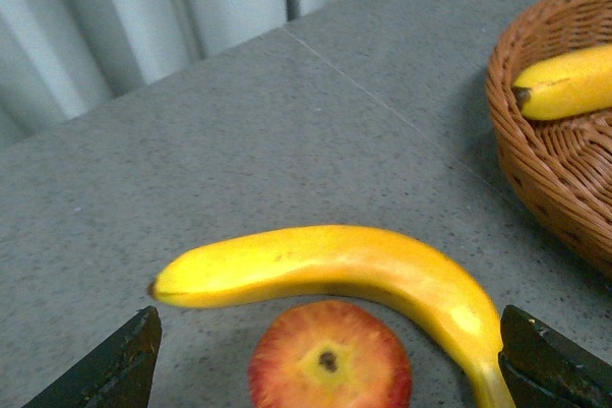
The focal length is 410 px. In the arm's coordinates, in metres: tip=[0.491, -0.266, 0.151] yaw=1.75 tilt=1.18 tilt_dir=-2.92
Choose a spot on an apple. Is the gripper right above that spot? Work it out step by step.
Apple: pixel (328, 380)
Spot straight below the gripper: (321, 385)
Gap right in the picture ≈ 0.003 m
Gap up in the picture ≈ 0.001 m
Picture right, in the arm's axes = (cos(yaw), sin(yaw)) = (cos(1.75), sin(1.75)) = (-0.178, 0.984)
Picture up, in the arm's axes = (-sin(yaw), cos(yaw)) = (-0.984, -0.178)
Move = gap right × picture right + gap up × picture up = 0.003 × (-0.178, 0.984) + 0.001 × (-0.984, -0.178) = (-0.002, 0.003) m
Target = tip + move = (0.491, -0.266) + (-0.002, 0.003) = (0.489, -0.263) m
Length of the move = √((-0.002)² + 0.003²) = 0.004 m
Lined up (within 0.02 m)? 0.004 < 0.02, so yes
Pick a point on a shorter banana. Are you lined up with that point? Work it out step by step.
Shorter banana: pixel (338, 267)
Spot straight below the gripper: (321, 385)
Gap right in the picture ≈ 0.012 m
Gap up in the picture ≈ 0.066 m
Picture right, in the arm's axes = (cos(yaw), sin(yaw)) = (cos(1.75), sin(1.75)) = (-0.178, 0.984)
Picture up, in the arm's axes = (-sin(yaw), cos(yaw)) = (-0.984, -0.178)
Move = gap right × picture right + gap up × picture up = 0.012 × (-0.178, 0.984) + 0.066 × (-0.984, -0.178) = (-0.067, 0.000) m
Target = tip + move = (0.491, -0.266) + (-0.067, 0.000) = (0.424, -0.266) m
Length of the move = √((-0.067)² + 0.000²) = 0.067 m
Lined up (within 0.02 m)? 0.067 ≥ 0.02, so no
